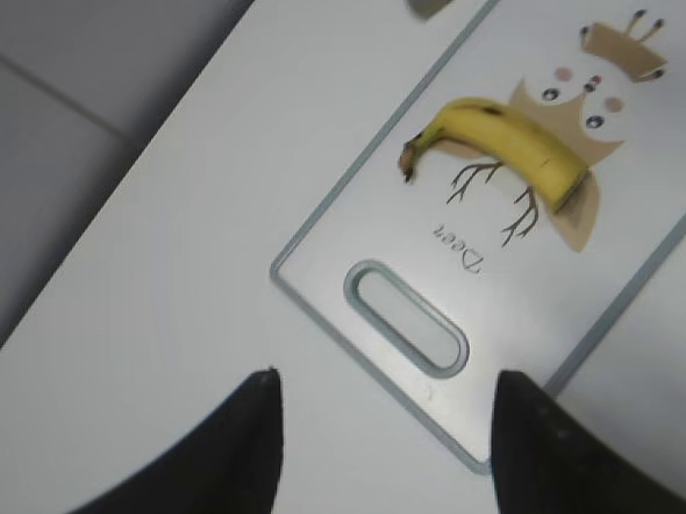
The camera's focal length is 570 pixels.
[request] Say the banana is blown rightward. Does it drift toward the middle or the edge of the image?
[reply] the edge
[request] Would a gripper starting at the right edge of the image have more or less risk of hitting the banana than one at the left edge?
[reply] more
